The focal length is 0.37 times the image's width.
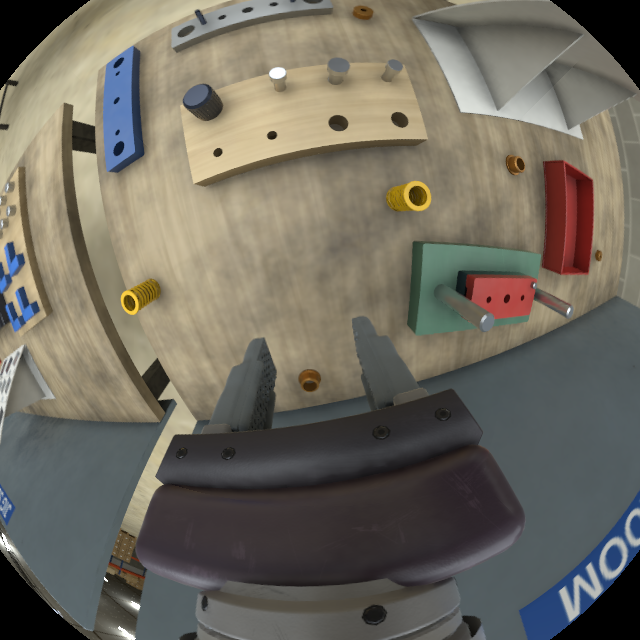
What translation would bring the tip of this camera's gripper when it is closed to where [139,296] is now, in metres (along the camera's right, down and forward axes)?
(-0.217, -0.046, 0.080)

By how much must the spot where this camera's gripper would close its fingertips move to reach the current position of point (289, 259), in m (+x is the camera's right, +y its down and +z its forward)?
(-0.032, -0.090, 0.125)

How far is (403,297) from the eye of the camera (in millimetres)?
306

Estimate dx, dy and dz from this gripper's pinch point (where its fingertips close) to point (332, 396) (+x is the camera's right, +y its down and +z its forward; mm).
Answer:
(25, 106, 216)

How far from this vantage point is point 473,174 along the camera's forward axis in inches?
9.30

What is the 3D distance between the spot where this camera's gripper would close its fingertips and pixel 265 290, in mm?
162

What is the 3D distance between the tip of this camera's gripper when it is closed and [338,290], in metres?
0.157

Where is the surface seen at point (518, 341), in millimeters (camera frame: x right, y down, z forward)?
(397, 43, 357)

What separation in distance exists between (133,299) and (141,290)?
0.026m

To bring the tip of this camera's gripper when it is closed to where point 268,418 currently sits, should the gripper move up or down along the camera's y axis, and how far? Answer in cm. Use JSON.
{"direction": "down", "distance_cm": 3.3}

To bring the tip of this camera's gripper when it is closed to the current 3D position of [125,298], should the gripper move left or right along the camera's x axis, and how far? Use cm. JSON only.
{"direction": "left", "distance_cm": 24.0}

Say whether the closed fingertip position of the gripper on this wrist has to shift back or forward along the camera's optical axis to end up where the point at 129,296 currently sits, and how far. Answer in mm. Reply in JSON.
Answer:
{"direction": "forward", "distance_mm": 84}

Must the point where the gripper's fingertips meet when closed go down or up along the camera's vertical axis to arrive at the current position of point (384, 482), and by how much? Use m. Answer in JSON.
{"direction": "down", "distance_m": 0.018}

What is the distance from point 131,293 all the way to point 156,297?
0.170 feet

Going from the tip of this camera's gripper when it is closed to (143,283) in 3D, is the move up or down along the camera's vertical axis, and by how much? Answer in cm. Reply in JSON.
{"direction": "up", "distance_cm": 6.5}

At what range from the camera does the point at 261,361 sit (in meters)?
0.124

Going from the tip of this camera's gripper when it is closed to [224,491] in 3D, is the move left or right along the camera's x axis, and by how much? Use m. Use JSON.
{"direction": "left", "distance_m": 0.019}

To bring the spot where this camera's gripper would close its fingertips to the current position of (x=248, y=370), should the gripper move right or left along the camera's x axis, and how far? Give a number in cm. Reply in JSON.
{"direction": "left", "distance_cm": 3.1}

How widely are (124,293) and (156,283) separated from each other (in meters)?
0.055

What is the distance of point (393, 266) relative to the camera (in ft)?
0.944
